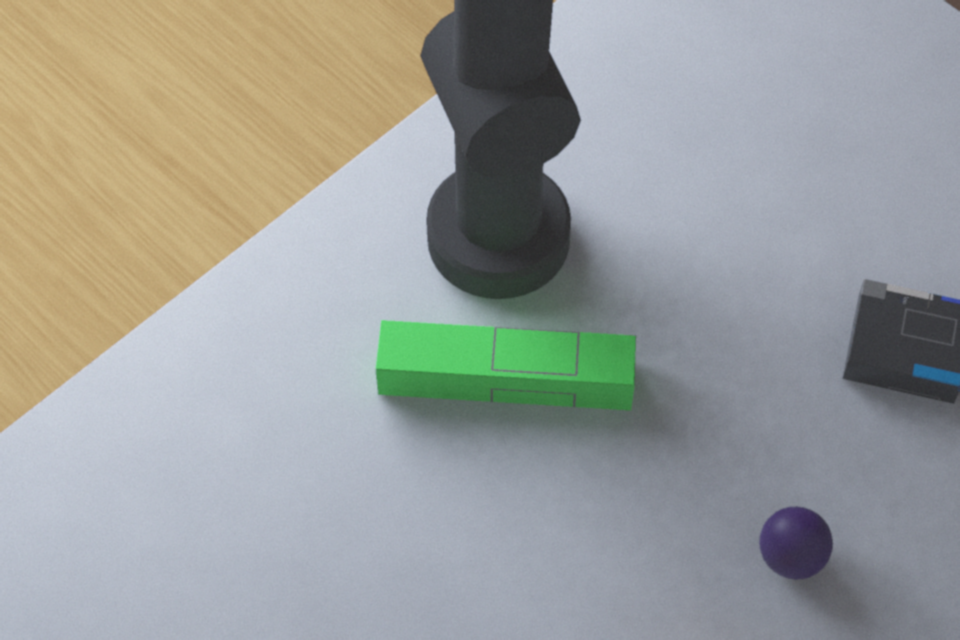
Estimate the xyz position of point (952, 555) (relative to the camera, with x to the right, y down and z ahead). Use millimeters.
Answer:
(330, 164, 1362)

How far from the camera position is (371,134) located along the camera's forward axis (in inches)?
90.97

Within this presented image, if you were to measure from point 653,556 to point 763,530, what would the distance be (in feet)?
0.264

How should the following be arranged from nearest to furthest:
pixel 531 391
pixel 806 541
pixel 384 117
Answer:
pixel 806 541, pixel 531 391, pixel 384 117

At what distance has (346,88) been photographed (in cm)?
234.6

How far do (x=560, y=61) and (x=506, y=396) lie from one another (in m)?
0.320

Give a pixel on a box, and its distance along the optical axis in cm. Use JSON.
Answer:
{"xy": [506, 365], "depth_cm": 139.7}

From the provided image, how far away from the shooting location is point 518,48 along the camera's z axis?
125.0 centimetres

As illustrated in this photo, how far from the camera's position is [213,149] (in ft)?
7.547

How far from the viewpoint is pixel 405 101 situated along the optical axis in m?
2.336

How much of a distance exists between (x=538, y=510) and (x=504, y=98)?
0.299m

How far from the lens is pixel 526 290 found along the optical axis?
146.4 cm

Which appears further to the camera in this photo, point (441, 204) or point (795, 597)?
point (441, 204)

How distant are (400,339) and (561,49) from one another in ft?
1.064

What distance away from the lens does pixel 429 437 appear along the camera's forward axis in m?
1.411

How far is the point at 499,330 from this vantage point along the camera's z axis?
141.2cm

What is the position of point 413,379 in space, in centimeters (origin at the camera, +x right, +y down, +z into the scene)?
(-4.8, 4.3, 140.5)

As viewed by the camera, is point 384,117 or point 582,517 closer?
point 582,517
